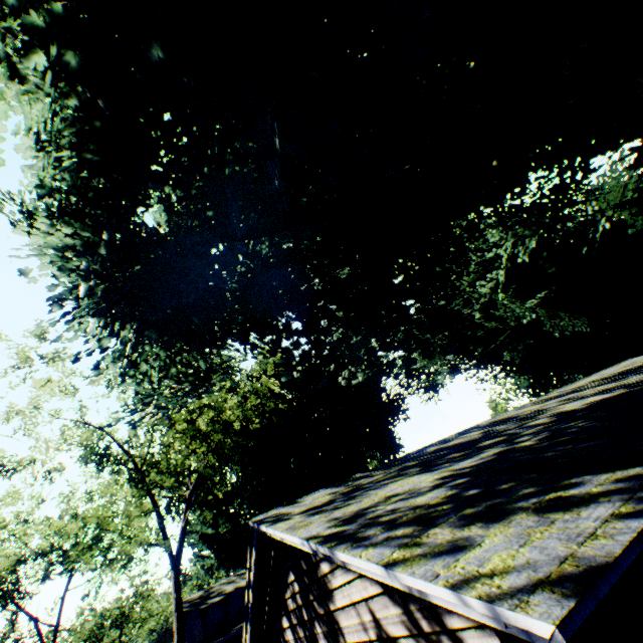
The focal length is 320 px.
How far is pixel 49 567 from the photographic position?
3997 cm

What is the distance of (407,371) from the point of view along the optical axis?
3591cm

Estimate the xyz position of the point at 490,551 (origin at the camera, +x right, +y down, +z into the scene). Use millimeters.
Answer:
(1326, 1798, 2518)

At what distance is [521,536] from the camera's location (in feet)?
8.50

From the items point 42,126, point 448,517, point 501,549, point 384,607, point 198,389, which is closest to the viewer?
point 501,549

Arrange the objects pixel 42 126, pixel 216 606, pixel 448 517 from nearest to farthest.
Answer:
pixel 448 517
pixel 42 126
pixel 216 606

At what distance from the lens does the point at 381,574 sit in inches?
115

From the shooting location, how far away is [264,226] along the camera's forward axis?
9.52 m

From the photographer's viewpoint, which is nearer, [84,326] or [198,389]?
[84,326]

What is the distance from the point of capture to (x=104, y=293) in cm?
448

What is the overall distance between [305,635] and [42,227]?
8.80m

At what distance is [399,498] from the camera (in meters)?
4.89

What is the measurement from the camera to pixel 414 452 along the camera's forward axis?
30.4ft

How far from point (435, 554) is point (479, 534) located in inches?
17.4

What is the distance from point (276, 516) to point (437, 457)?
3.72m

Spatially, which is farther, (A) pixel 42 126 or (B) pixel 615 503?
(A) pixel 42 126

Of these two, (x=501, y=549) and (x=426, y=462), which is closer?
(x=501, y=549)

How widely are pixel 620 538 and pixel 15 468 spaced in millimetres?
19299

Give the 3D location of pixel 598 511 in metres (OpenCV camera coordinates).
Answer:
(2.21, 1.52, 2.57)

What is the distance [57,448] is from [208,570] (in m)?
20.3

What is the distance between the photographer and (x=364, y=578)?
4359 mm

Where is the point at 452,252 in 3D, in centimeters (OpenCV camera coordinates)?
(585, -307, 1435)

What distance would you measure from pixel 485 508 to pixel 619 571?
1.42m
